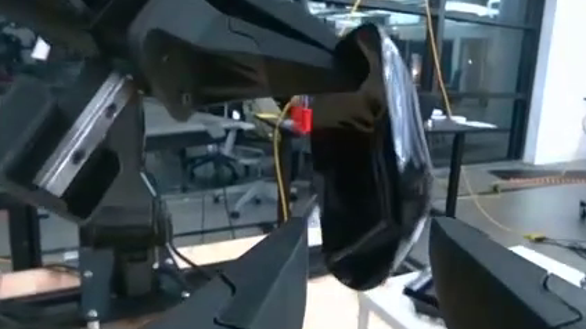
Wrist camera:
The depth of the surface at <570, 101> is 474 cm.
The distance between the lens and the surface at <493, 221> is 336 cm.
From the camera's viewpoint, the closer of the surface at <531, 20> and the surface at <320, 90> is the surface at <320, 90>.
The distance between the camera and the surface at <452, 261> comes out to 9 cm.
